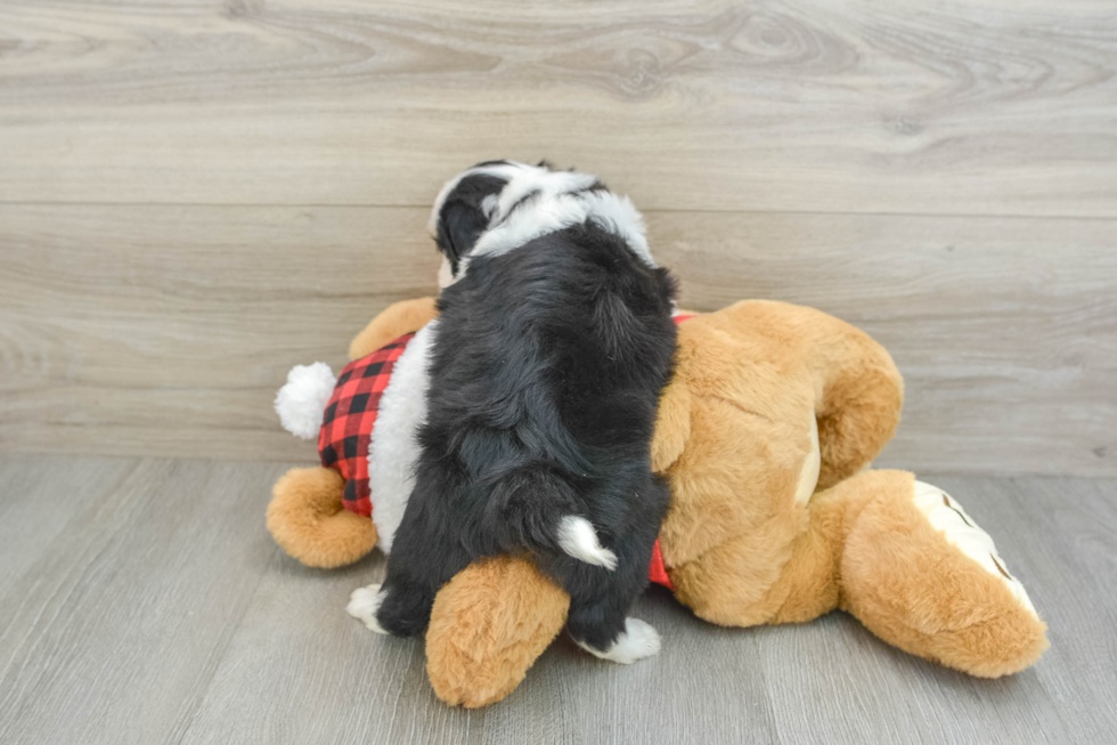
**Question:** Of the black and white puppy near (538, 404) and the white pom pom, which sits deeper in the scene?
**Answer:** The white pom pom.

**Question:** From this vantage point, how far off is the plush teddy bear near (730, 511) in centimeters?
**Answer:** Approx. 52.3 cm.

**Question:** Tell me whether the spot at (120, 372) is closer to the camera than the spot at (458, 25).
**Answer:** No.

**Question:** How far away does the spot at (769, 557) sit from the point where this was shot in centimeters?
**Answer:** Approx. 54.1 cm.

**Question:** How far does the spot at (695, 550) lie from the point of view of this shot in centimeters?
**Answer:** Approx. 53.4 cm.

